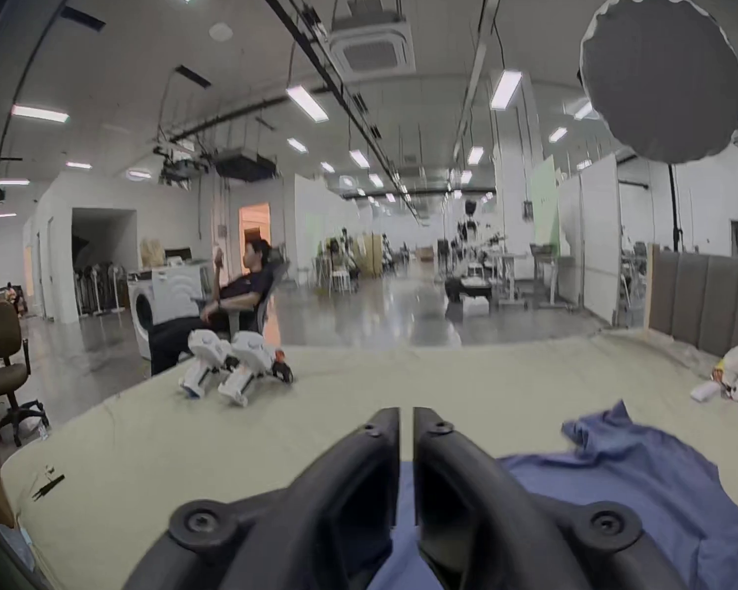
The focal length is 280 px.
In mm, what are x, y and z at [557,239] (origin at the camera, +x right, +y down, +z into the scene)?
(2540, -763, 3151)

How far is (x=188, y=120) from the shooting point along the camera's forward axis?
524.4 cm

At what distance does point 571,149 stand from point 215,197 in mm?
9510

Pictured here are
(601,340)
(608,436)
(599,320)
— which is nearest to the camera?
(608,436)

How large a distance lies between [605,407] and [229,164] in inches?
297.73

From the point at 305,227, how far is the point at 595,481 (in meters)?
7.074

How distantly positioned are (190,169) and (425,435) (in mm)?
8243

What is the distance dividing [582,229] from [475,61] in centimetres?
341.8

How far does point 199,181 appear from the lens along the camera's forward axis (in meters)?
6.478

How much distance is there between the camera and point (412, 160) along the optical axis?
719.2 centimetres

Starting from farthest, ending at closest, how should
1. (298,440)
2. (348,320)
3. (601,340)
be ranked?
(348,320), (601,340), (298,440)

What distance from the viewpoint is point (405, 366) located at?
34.50 inches

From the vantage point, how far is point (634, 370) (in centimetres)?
55.1

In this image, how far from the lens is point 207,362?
0.792 metres

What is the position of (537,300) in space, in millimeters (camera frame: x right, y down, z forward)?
(2519, 89, 3695)

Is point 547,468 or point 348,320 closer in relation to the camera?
point 547,468

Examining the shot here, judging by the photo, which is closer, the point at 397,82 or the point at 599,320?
the point at 599,320

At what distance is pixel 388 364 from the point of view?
0.907m

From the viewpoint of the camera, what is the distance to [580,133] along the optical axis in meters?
5.029

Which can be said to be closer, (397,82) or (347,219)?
(397,82)

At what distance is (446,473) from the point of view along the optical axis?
6.7cm

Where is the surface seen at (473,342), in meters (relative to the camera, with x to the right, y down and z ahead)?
(0.949, 0.438, 2.413)

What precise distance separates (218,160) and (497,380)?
7.301m
